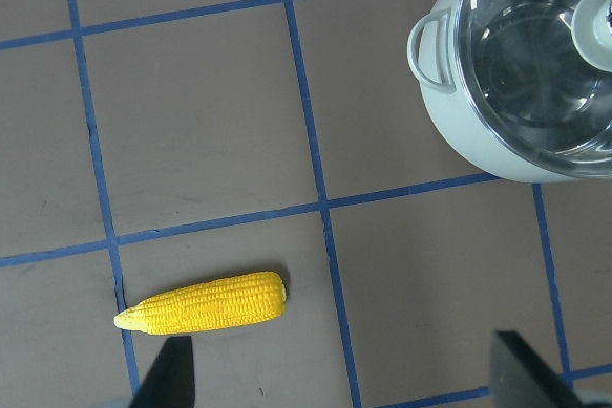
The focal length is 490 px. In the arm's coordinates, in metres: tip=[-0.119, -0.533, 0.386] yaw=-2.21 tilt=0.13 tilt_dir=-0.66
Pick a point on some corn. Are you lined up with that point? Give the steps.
Corn: pixel (249, 299)
Spot straight below the gripper: (311, 229)
Offset right in the image ≈ -0.065 m
Offset up in the image ≈ -0.066 m
Image right, in the arm's axes = (cos(yaw), sin(yaw)) = (cos(-2.21), sin(-2.21)) = (-0.597, -0.803)
Image up, in the arm's axes = (-sin(yaw), cos(yaw)) = (0.803, -0.597)
Move = offset right × image right + offset up × image up = -0.065 × (-0.597, -0.803) + (-0.066) × (0.803, -0.597) = (-0.014, 0.092) m
New position = tip + move = (-0.119, -0.533) + (-0.014, 0.092) = (-0.133, -0.441) m
Distance to move = √((-0.014)² + 0.092²) = 0.093 m
Lined up (within 0.02 m)? 0.093 ≥ 0.02, so no
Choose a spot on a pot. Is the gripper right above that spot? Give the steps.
Pot: pixel (522, 58)
Spot straight below the gripper: (311, 229)
Offset right in the image ≈ 0.214 m
Offset up in the image ≈ 0.175 m
Image right, in the arm's axes = (cos(yaw), sin(yaw)) = (cos(-2.21), sin(-2.21)) = (-0.597, -0.803)
Image up, in the arm's axes = (-sin(yaw), cos(yaw)) = (0.803, -0.597)
Move = offset right × image right + offset up × image up = 0.214 × (-0.597, -0.803) + 0.175 × (0.803, -0.597) = (0.013, -0.276) m
New position = tip + move = (-0.119, -0.533) + (0.013, -0.276) = (-0.106, -0.809) m
Distance to move = √(0.013² + (-0.276)²) = 0.276 m
Lined up (within 0.02 m)? 0.276 ≥ 0.02, so no
